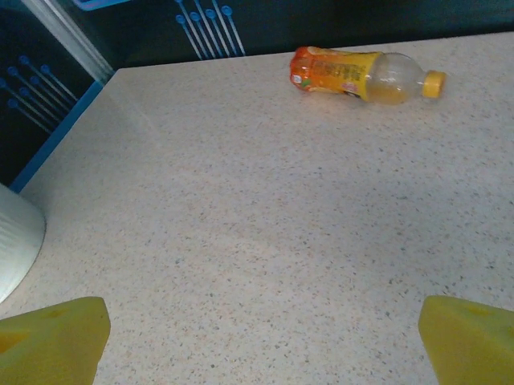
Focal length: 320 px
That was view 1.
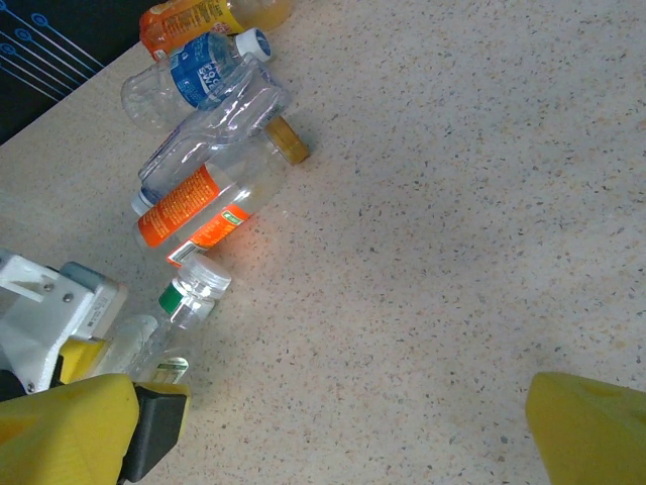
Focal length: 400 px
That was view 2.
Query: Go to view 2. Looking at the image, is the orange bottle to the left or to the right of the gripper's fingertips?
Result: Left.
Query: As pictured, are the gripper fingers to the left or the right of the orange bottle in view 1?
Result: Left.
